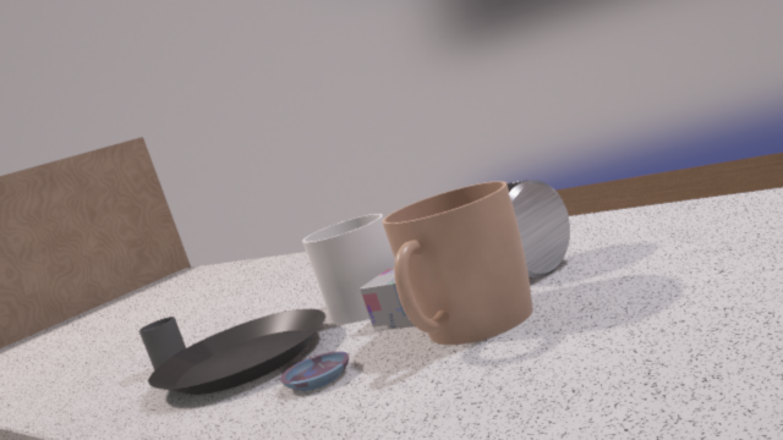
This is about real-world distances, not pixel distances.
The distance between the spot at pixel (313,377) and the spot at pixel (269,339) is 15.3cm.
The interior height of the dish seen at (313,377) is 0.8cm.
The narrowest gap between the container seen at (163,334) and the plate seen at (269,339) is 0.7cm.
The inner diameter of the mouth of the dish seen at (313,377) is 4.7cm.
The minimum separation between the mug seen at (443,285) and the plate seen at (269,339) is 10.0cm.
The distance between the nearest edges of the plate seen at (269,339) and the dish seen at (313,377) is 2.1cm.
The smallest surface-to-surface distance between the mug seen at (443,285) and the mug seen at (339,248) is 8.3cm.
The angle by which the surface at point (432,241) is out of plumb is 1 degree.
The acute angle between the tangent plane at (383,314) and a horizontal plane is 90 degrees.
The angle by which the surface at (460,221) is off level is 90 degrees.
